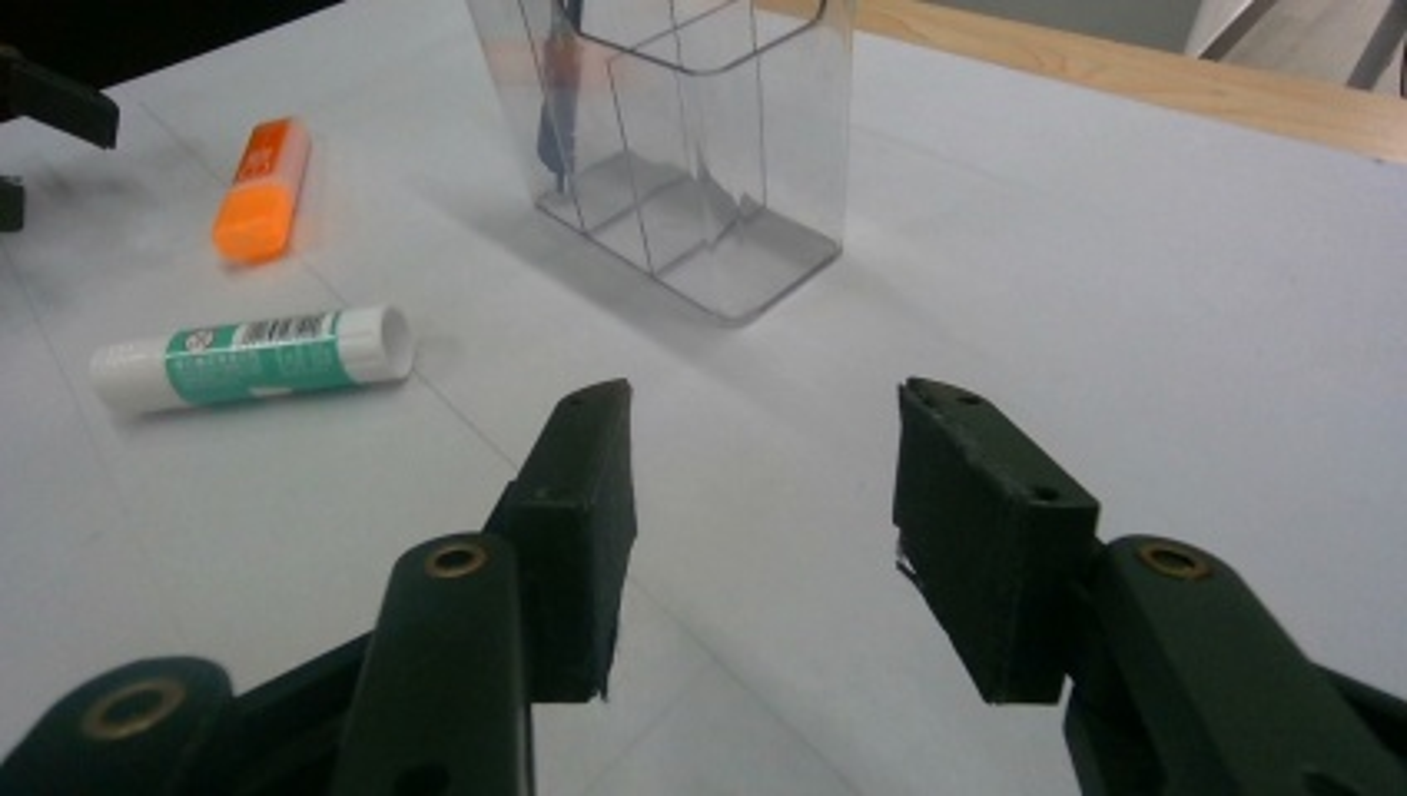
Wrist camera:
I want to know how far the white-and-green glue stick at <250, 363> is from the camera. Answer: About 0.228 m.
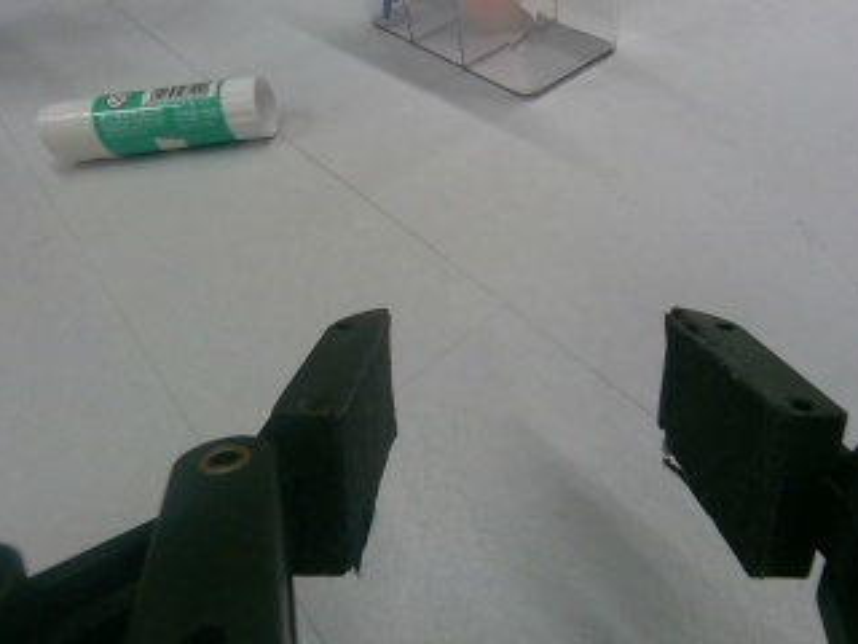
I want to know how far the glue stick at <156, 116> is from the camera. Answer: About 0.241 m.
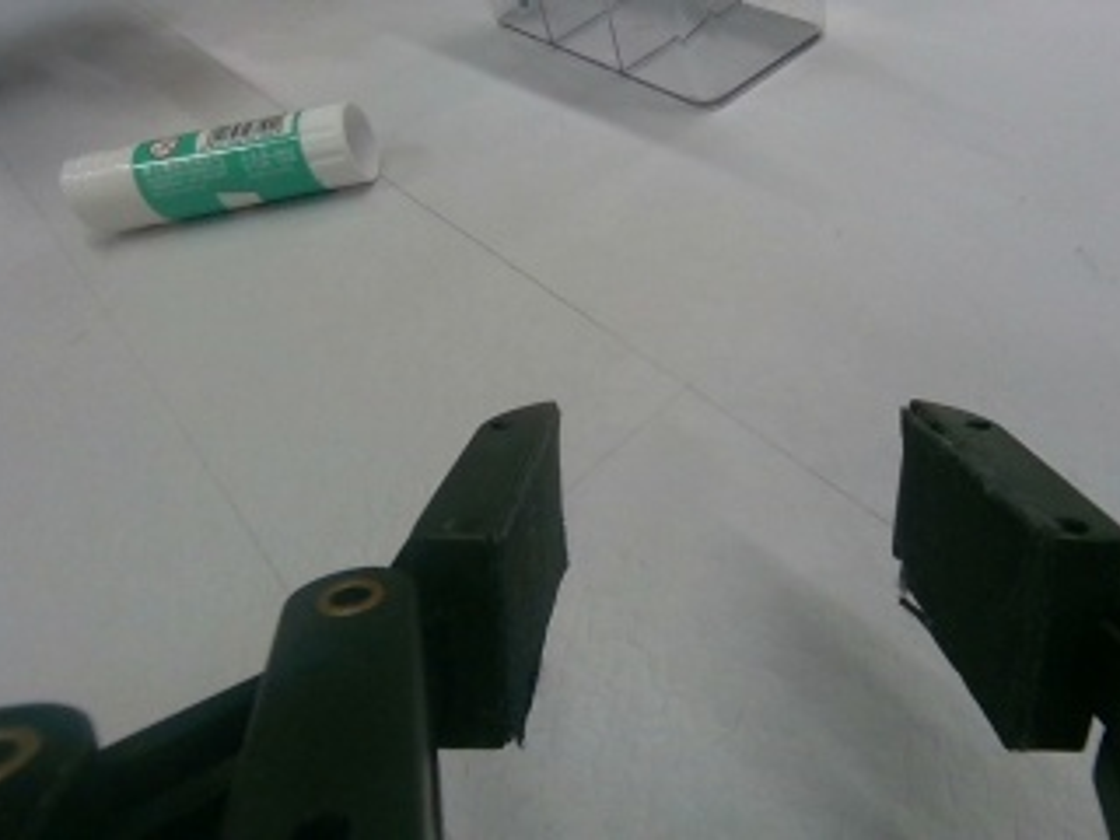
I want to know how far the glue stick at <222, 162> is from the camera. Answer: About 0.237 m.
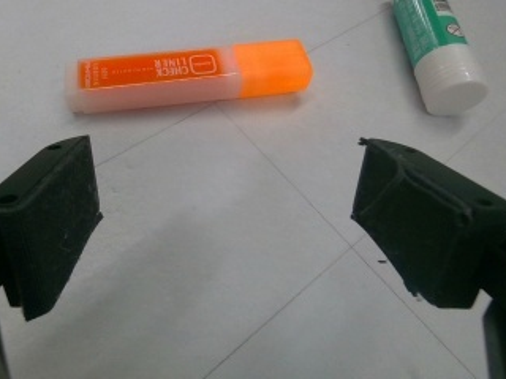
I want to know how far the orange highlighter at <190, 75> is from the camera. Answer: About 0.156 m.
